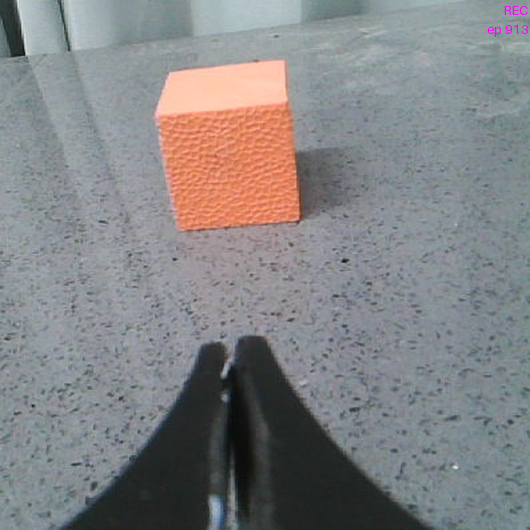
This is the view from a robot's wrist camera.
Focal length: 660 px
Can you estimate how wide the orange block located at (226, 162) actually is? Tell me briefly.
About 58mm across.

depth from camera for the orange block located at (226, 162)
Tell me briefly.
Around 293mm.

